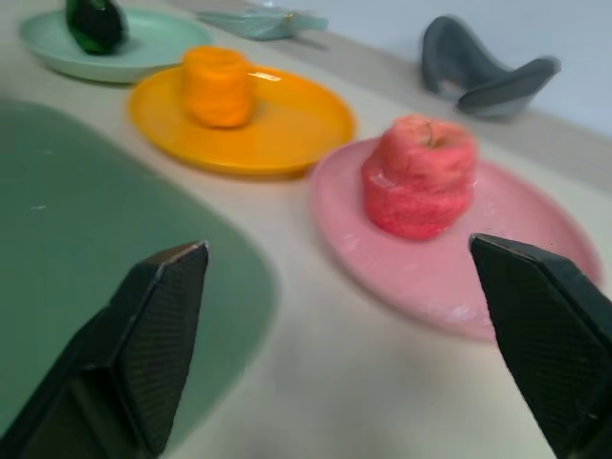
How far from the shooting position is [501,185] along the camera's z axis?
0.31 meters

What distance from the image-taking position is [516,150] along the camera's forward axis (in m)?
0.41

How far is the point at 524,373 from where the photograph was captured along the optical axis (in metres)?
0.08

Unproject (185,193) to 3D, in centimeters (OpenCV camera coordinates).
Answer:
(-8.0, -2.4, 25.9)

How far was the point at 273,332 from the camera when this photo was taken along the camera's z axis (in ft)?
0.62

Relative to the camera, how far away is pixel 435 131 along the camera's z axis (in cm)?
23.8

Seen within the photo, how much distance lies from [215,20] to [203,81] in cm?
35.0

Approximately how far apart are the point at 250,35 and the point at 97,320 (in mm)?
588

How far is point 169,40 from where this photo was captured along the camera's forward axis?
0.46 meters

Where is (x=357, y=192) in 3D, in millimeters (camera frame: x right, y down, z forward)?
(42, -27, 283)

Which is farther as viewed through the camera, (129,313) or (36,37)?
(36,37)

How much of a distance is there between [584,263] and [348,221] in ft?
0.49

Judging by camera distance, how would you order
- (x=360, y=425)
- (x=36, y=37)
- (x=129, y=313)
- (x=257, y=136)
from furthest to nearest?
(x=36, y=37) → (x=257, y=136) → (x=360, y=425) → (x=129, y=313)

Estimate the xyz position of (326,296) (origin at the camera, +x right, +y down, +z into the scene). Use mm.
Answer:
(14, 39, 213)

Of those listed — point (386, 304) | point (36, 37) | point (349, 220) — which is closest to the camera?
point (386, 304)

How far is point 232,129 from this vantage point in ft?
1.10

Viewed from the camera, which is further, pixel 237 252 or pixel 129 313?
pixel 237 252

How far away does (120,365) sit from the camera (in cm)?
5.7

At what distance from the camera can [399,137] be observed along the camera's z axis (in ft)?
0.78

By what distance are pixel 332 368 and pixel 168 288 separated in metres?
0.13

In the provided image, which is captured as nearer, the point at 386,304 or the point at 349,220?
the point at 386,304

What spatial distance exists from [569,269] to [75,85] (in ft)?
1.36

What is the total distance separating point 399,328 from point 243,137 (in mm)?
208
